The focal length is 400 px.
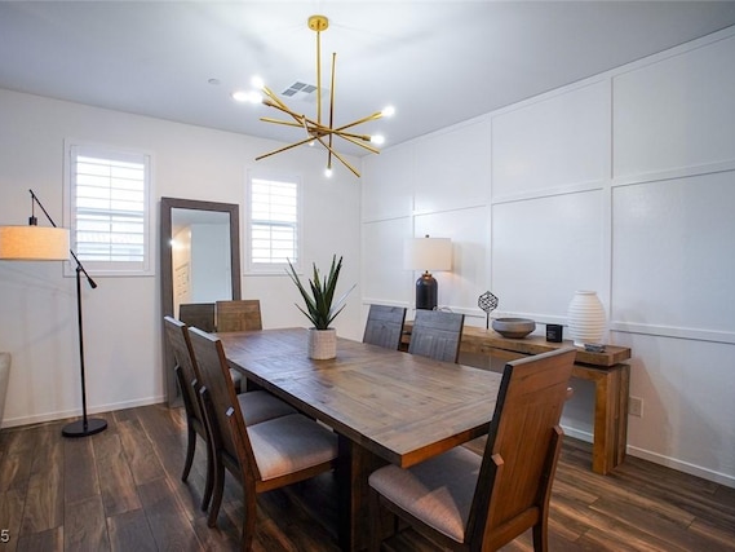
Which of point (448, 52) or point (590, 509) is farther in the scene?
point (448, 52)

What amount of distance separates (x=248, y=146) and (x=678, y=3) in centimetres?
366

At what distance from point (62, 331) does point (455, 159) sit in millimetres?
3956

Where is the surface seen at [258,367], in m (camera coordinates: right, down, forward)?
(-0.59, 0.49, 2.12)

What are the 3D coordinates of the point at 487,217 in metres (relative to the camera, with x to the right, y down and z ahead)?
(1.12, -0.54, 3.78)

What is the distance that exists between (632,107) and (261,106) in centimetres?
292

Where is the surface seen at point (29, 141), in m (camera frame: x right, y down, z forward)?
(-2.83, -1.12, 3.20)

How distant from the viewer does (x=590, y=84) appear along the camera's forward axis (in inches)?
121

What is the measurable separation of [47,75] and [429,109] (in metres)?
3.06

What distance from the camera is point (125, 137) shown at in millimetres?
3618

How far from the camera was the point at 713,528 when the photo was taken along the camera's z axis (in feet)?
6.82

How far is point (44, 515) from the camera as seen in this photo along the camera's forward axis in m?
2.01

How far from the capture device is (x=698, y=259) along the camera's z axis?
8.56ft

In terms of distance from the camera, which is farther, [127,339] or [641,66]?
[127,339]

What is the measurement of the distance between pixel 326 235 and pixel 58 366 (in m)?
2.99

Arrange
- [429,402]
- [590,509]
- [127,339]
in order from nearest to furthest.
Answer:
[429,402]
[590,509]
[127,339]

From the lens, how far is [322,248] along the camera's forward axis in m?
4.93

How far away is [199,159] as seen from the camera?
4.04 meters

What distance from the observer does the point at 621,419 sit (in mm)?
2760

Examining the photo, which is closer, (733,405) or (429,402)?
(429,402)

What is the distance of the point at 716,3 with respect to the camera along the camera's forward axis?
7.41ft

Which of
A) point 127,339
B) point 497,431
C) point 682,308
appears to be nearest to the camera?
point 497,431

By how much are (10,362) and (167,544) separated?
2.38 metres
